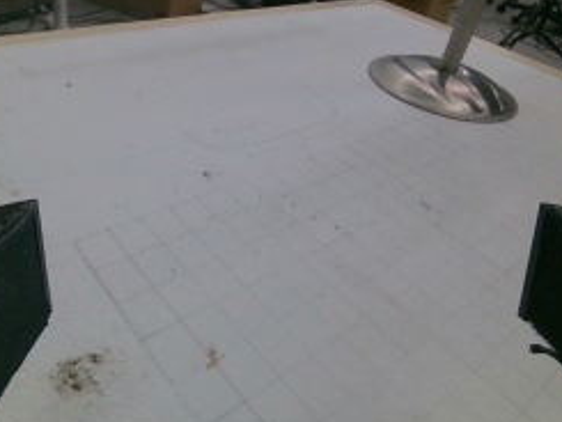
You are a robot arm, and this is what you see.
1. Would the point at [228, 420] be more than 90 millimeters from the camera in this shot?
yes
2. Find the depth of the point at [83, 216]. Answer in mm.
267 millimeters
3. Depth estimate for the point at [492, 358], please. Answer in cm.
24.8 centimeters
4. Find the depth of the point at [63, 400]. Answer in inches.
7.3 inches
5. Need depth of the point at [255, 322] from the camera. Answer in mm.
236 millimeters
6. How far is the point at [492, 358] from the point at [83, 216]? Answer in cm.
22.0 centimeters
